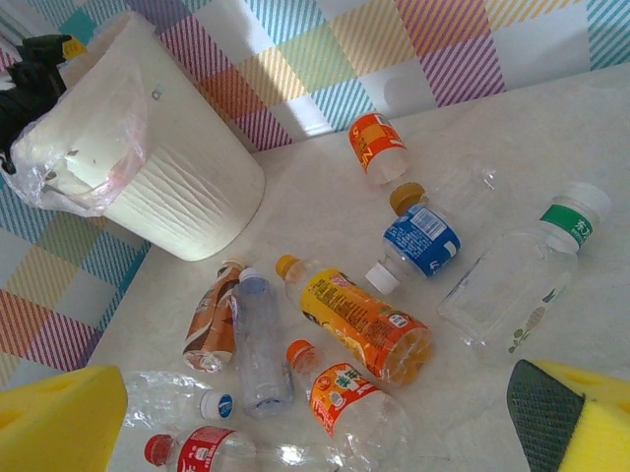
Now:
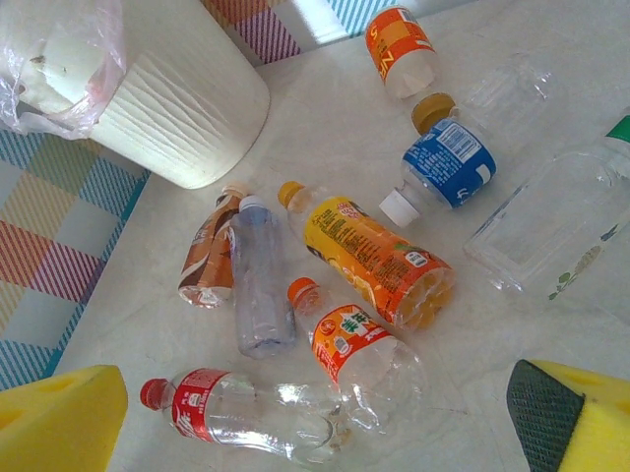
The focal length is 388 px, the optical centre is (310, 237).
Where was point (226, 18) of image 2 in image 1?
[228, 114]
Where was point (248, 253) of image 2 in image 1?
[249, 319]
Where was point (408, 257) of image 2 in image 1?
[391, 319]
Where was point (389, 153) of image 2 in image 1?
[372, 230]
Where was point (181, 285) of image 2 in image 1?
[185, 350]
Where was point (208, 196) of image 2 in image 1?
[207, 267]
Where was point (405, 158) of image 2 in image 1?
[385, 236]
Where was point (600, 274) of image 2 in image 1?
[549, 331]
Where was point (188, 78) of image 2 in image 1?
[197, 166]
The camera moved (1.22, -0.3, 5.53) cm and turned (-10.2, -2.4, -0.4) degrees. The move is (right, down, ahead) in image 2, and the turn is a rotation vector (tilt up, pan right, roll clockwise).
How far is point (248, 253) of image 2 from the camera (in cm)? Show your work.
Match in image 1: (249, 319)
Lens distortion: small
With the camera's turn undone = (249, 319) rotated by (10.2, 2.4, 0.4) degrees = (266, 248)
Parallax in x = 266 - 248 = 18 px
Pixels from centre = 266 - 310 = -44 px
Depth = (focal length * move right - pixels from centre * move ahead) / parallax = (388 * 1.22 - (-44) * 5.53) / 18 = (473.36 - (-243.32)) / 18 = 716.68 / 18 = 39.8 cm
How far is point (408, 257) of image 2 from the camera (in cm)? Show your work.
Match in image 1: (391, 319)
Lens distortion: small
With the camera's turn undone = (391, 319) rotated by (10.2, 2.4, 0.4) degrees = (406, 250)
Parallax in y = 250 - 257 = -7 px, too small to triangulate
Depth: about 28.0 cm
